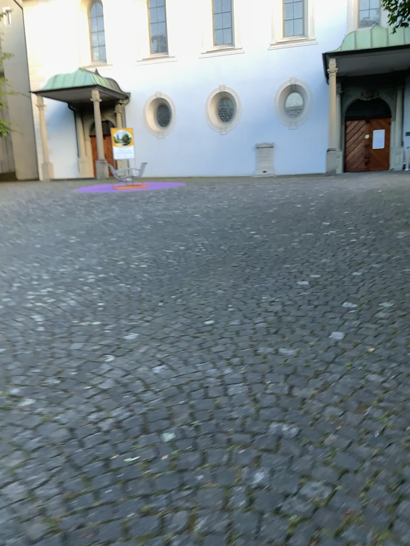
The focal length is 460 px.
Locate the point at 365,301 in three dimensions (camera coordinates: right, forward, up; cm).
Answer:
(122, 345, -26)

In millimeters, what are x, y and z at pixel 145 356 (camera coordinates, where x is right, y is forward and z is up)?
(-359, 2785, -544)

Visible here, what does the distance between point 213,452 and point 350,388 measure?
2.72 feet

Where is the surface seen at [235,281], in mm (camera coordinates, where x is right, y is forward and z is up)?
(287, 4270, -136)

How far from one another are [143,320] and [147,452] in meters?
1.60

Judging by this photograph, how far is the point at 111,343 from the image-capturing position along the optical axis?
3000 mm

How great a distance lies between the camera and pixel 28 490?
1.70 meters

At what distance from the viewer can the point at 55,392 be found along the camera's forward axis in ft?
7.88

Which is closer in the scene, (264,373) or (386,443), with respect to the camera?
(386,443)

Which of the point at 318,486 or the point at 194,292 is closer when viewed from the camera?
the point at 318,486

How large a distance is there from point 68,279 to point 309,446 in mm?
3403

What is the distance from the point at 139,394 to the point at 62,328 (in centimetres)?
120

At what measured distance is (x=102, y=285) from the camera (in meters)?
4.38

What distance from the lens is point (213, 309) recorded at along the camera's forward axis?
3551 millimetres

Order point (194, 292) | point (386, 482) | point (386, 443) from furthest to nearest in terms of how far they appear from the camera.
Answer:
point (194, 292), point (386, 443), point (386, 482)

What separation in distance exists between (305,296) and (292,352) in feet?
3.47

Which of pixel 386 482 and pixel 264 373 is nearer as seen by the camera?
pixel 386 482

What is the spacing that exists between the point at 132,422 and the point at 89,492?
1.46 feet

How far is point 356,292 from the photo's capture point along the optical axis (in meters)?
3.67

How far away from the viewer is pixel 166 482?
1691 millimetres

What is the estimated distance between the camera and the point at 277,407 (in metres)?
2.15

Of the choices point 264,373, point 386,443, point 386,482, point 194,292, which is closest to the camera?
point 386,482

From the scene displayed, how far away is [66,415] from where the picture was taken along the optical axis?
218 centimetres
